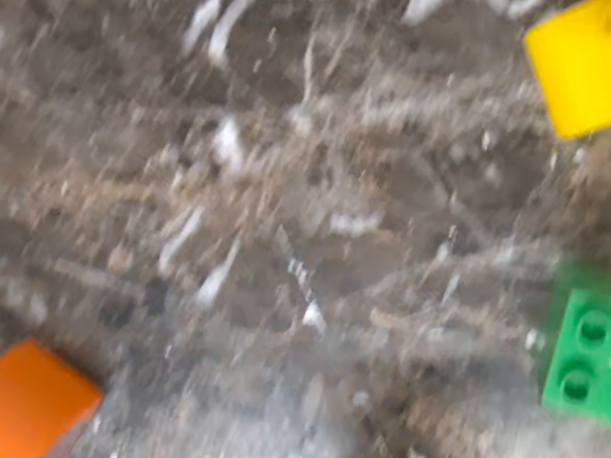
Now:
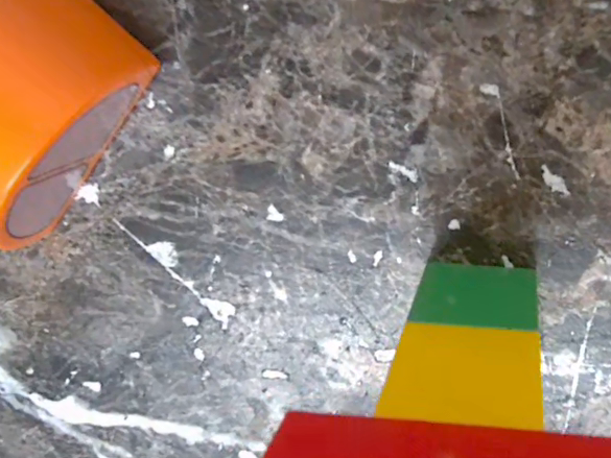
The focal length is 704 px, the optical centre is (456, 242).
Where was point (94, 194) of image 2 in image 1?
out of view
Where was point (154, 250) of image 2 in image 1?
out of view
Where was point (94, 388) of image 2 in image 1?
out of view
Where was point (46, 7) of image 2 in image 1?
[17, 373]
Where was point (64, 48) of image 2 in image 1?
[26, 408]
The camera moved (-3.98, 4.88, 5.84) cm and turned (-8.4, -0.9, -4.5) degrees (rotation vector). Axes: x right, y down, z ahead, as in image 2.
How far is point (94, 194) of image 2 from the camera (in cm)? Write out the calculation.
In image 1: out of view, so can't triangulate
Estimated depth ≈ 20.4 cm
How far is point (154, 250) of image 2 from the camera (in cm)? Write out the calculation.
In image 1: out of view, so can't triangulate
Estimated depth ≈ 20.8 cm
